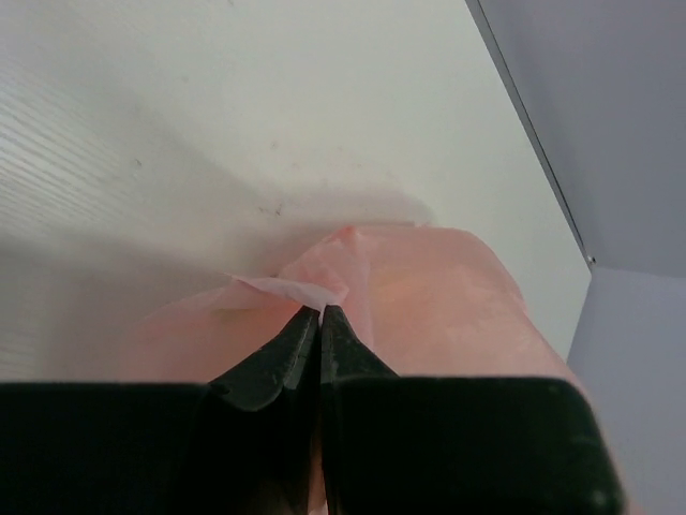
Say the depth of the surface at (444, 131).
41.8 cm
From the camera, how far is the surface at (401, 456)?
3.1 cm
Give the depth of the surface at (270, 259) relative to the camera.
29.0 cm
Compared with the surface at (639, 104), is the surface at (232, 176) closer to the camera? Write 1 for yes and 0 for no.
1
